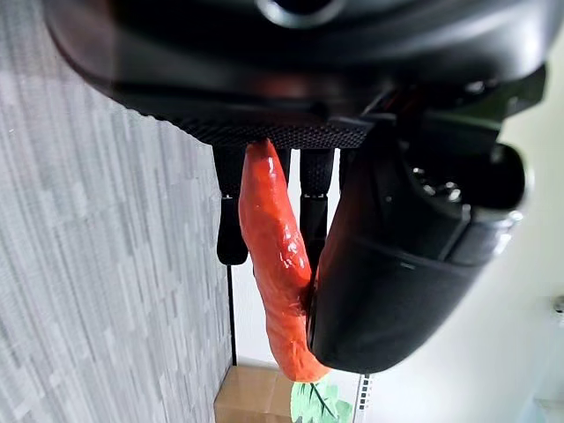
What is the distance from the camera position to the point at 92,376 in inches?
37.21

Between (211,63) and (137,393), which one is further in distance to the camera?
(137,393)

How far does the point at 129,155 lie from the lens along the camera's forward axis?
3.410ft

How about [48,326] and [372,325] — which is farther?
[48,326]

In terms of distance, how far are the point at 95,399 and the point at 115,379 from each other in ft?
0.319

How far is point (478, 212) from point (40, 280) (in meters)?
1.044

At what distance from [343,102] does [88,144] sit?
3.573ft

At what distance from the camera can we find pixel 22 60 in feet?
2.112

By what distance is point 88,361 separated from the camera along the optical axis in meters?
0.923

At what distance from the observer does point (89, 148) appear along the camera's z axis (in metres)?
0.868

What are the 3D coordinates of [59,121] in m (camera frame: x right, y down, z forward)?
(-0.684, -0.296, 0.761)

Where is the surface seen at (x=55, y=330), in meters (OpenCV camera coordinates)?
(-0.731, 0.327, 0.802)

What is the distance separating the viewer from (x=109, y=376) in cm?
102.7

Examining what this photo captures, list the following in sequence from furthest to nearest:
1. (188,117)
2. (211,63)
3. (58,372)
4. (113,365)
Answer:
1. (113,365)
2. (58,372)
3. (188,117)
4. (211,63)

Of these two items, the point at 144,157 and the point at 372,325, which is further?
the point at 144,157

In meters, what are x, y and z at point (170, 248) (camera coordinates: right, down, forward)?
(-0.650, 0.129, 1.378)

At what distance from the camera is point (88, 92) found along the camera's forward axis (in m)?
0.844

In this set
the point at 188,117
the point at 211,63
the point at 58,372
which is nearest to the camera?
the point at 211,63

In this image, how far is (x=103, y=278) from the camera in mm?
964

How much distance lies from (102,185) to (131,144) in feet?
0.715

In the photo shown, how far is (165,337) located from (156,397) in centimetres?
28.7

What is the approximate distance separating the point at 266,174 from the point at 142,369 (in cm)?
149.2

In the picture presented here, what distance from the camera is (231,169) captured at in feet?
0.432
